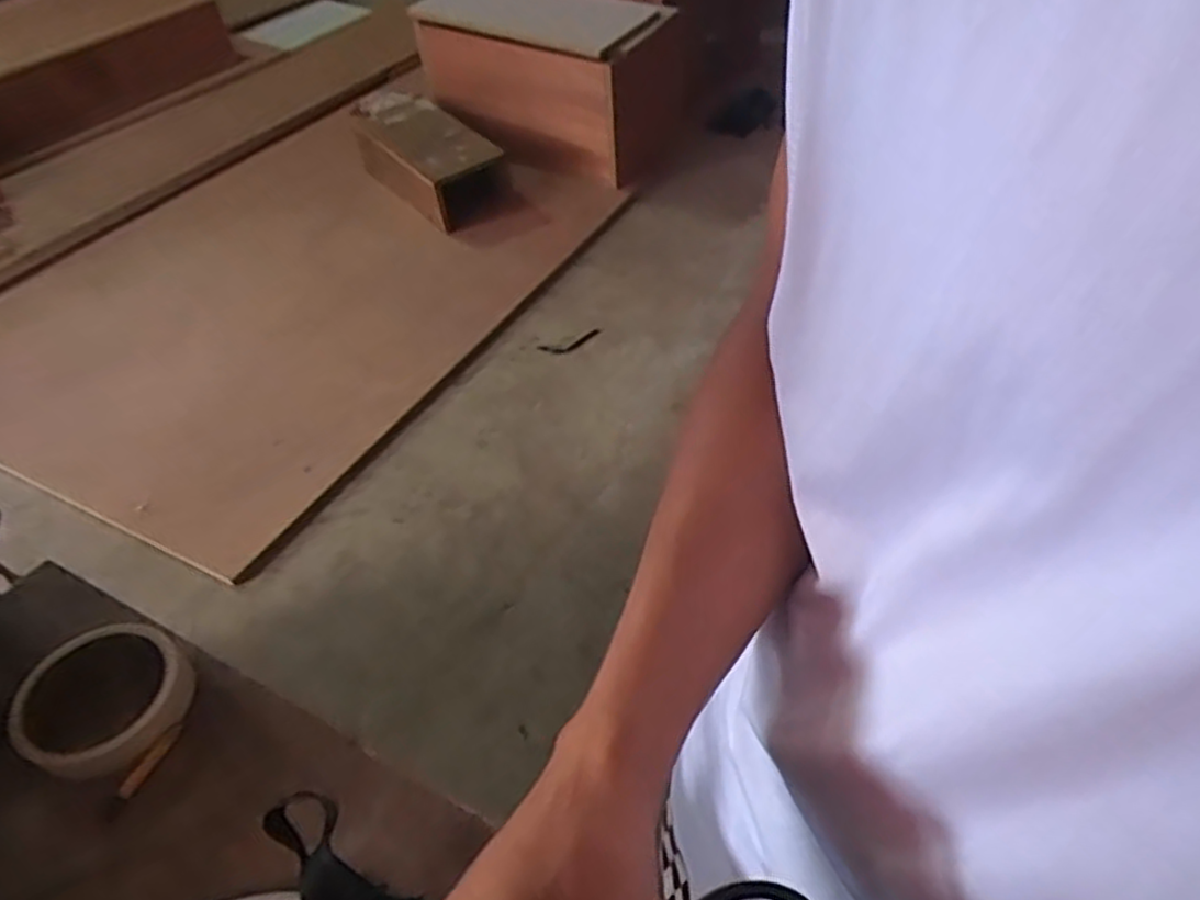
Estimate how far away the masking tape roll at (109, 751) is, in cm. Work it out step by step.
Edge pixels: (22, 758), (170, 636)
True span ≈ 11.6 cm
Span in the image = √((170 − 22)² + (758 − 636)²) = 192 px
Focal length ≈ 780 px
Distance = focal length × true span / span in the image = 780 × 11.6 / 192 = 47.1 cm
